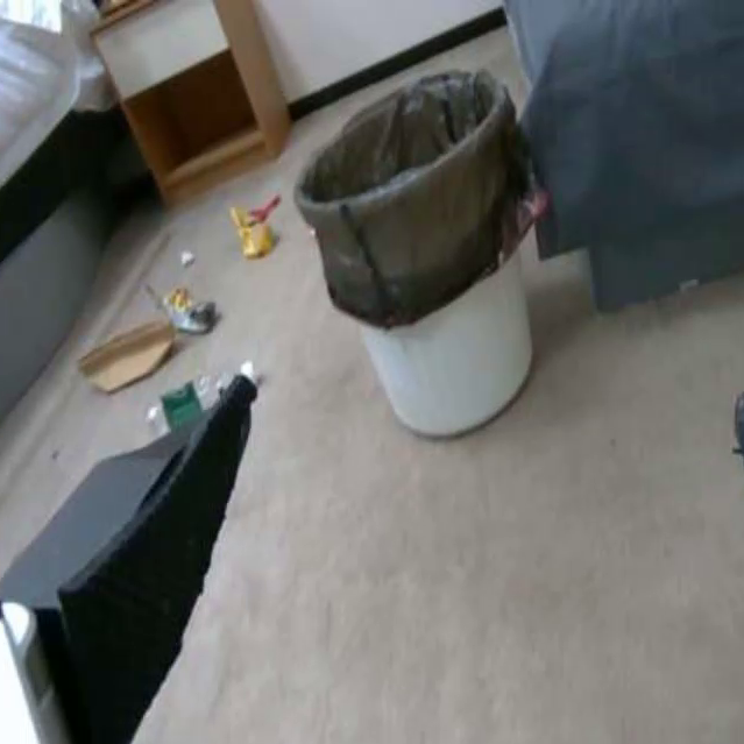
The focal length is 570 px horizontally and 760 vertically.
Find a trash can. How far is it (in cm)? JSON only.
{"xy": [410, 202], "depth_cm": 53.8}
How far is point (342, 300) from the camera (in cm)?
64.6
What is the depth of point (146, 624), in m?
0.083
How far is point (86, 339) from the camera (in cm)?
131.2
